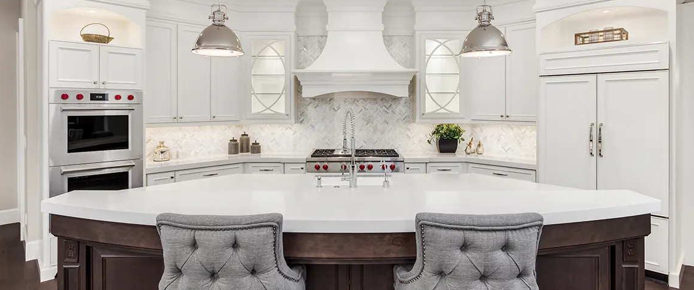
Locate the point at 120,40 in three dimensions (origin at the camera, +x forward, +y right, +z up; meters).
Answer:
(4.31, -2.32, 1.07)

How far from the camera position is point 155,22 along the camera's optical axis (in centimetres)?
437

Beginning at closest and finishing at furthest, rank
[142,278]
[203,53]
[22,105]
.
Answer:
1. [142,278]
2. [203,53]
3. [22,105]

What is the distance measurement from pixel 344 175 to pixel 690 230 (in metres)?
3.22

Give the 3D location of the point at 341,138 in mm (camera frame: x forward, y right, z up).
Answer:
(5547, -75, 92)

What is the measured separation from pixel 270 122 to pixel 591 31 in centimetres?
356

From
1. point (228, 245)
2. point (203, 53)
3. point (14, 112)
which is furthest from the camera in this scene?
point (14, 112)

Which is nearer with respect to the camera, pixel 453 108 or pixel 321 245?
pixel 321 245

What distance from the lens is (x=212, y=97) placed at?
4.89m

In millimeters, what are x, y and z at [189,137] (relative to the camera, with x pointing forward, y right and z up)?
(5077, -1898, 91)

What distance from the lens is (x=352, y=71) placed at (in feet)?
15.6

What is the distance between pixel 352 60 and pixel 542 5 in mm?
2058

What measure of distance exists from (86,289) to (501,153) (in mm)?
4568

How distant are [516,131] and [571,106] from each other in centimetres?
131

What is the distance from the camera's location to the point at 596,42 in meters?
3.81

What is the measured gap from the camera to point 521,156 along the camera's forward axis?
5.02 m

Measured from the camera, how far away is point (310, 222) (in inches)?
66.0

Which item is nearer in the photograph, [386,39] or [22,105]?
[22,105]

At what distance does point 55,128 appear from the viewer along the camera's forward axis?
11.5ft

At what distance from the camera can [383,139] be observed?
5543 millimetres

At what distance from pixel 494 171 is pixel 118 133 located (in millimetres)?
3850

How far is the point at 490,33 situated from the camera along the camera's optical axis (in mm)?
2600

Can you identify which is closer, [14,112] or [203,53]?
[203,53]
